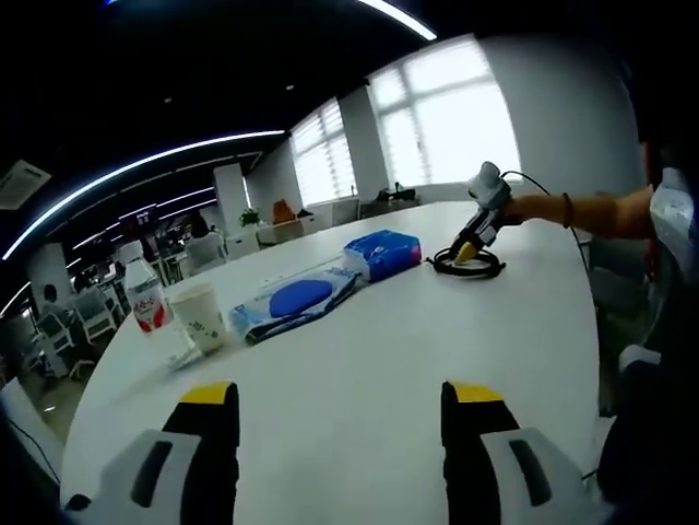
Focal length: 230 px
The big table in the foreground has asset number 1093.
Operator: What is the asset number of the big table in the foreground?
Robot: Its asset number is 1093.
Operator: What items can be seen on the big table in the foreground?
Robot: There is a clear bottle with a red label, a patterned cup, two blue packs and a coiled black cable.
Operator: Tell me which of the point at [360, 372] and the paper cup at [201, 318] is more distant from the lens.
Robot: the paper cup
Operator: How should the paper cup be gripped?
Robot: Gently, so it isn't crushed
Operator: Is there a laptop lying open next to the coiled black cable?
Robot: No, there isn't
